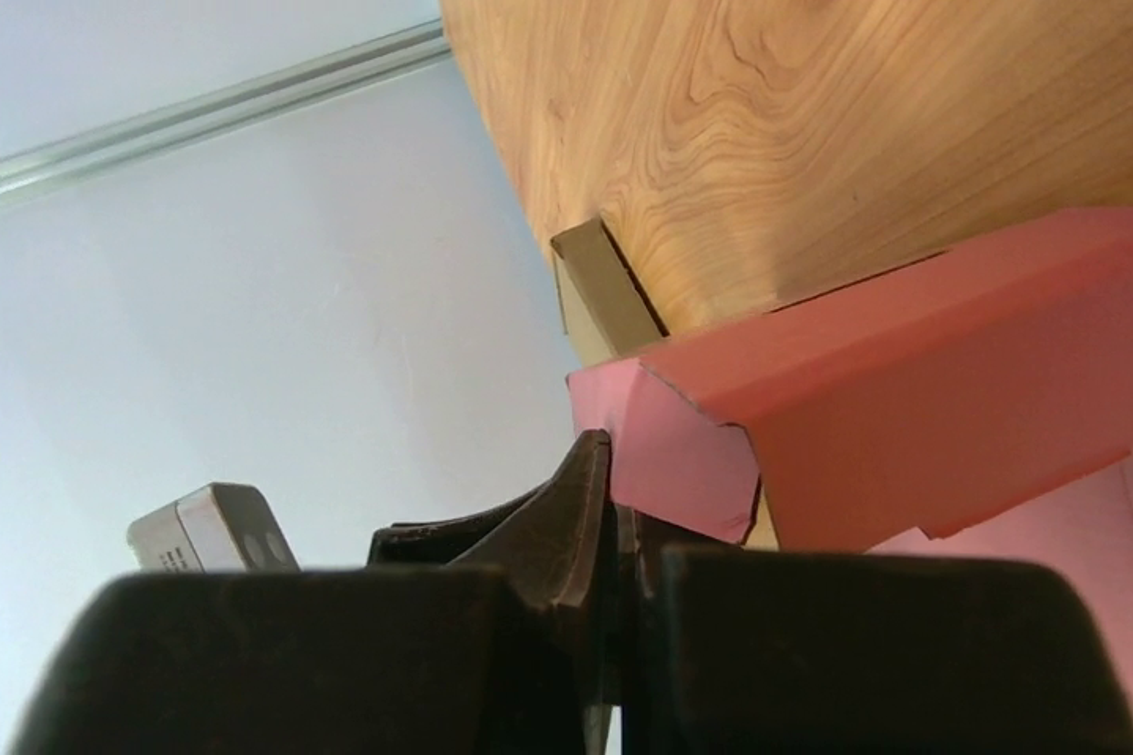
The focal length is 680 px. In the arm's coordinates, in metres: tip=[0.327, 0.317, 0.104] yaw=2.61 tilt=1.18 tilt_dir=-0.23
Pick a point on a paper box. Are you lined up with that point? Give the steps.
Paper box: at (941, 404)
Going straight down, the gripper lands at: (932, 307)
Gap right in the picture ≈ 0.030 m
Gap up in the picture ≈ 0.052 m (as if seen from straight overhead; perspective puts the point's pixel below the landing spot)
Picture right, in the arm's axes = (cos(yaw), sin(yaw)) = (cos(2.61), sin(2.61)) = (-0.862, 0.507)
Picture up, in the arm's axes = (-sin(yaw), cos(yaw)) = (-0.507, -0.862)
Move = gap right × picture right + gap up × picture up = 0.030 × (-0.862, 0.507) + 0.052 × (-0.507, -0.862) = (-0.052, -0.030) m
Target = tip + move = (0.327, 0.317) + (-0.052, -0.030) = (0.275, 0.287) m
Length of the move = √((-0.052)² + (-0.030)²) = 0.060 m
Lined up (within 0.02 m)? 0.060 ≥ 0.02, so no
